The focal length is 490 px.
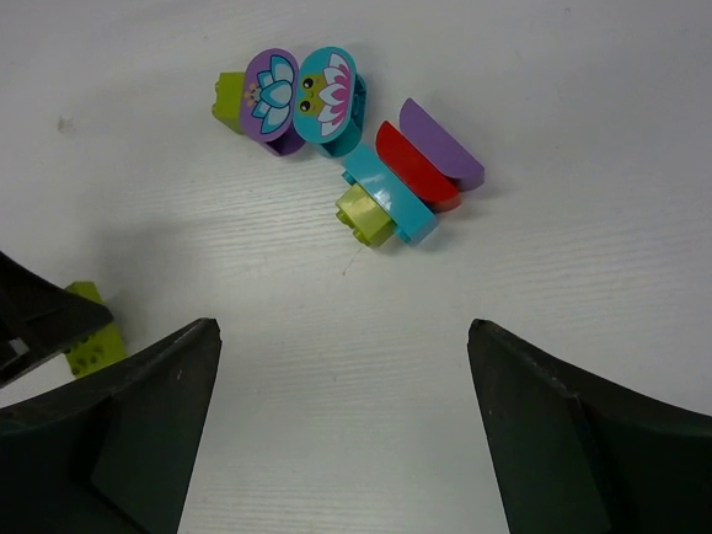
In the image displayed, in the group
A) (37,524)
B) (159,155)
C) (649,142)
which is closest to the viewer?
(37,524)

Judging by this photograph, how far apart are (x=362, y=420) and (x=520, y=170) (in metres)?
0.183

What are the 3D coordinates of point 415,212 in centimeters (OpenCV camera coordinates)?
(3.4, -3.1, 27.8)

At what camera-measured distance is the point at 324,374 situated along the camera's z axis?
315 mm

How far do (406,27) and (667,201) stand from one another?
0.193 meters

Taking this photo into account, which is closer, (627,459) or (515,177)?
(627,459)

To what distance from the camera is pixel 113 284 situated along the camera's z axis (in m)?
0.362

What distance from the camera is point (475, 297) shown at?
0.972ft

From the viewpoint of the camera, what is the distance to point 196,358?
127mm

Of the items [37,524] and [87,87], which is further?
[87,87]

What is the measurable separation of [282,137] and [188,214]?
0.313 feet

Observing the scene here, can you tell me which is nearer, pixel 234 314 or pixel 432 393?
pixel 432 393

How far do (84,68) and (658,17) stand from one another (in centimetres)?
41.4

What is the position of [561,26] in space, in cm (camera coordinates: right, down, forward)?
(12.6, -14.8, 29.8)

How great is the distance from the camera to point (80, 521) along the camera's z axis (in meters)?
0.074

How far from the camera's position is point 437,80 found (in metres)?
0.314

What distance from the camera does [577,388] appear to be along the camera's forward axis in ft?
0.295

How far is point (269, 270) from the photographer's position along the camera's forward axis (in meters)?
0.331

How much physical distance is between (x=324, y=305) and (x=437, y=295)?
2.90 inches

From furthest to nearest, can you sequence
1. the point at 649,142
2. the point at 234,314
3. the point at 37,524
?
the point at 234,314
the point at 649,142
the point at 37,524

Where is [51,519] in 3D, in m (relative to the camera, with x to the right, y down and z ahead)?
(-0.043, 0.036, 0.067)

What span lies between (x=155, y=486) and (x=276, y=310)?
22.7cm

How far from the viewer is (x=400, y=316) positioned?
30.6cm
